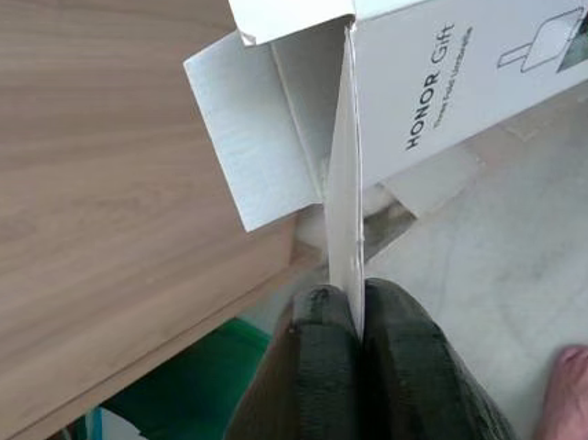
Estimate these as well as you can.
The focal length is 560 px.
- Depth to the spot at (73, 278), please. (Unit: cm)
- 40.2 centimetres
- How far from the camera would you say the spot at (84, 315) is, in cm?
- 42.4 centimetres
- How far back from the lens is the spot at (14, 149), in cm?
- 33.1 centimetres
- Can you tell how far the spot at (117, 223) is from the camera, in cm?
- 42.1 centimetres
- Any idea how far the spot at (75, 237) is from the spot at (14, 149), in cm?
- 8.1 centimetres
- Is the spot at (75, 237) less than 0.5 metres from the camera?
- yes
